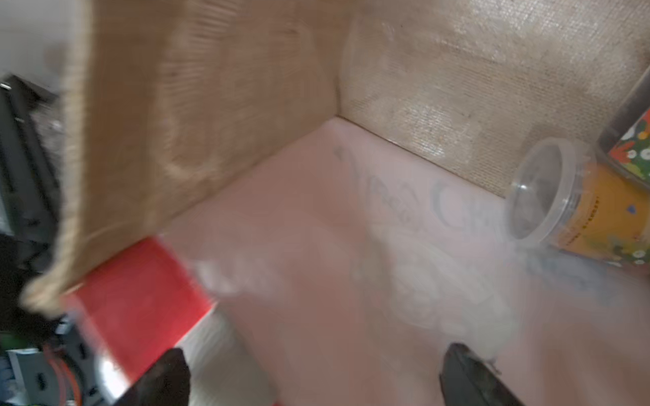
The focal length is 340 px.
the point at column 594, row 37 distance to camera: 8.3 in
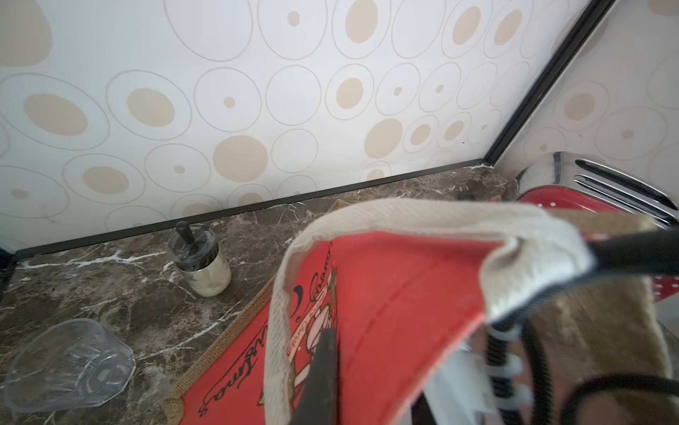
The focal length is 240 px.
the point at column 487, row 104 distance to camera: 24.9 in
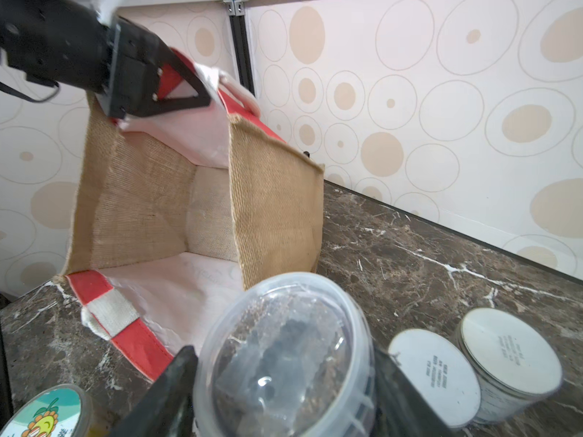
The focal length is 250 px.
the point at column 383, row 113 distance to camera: 21.8 in
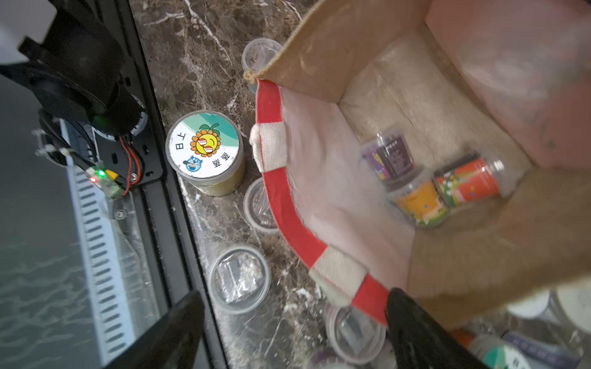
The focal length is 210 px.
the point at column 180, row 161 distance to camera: 9.0 in
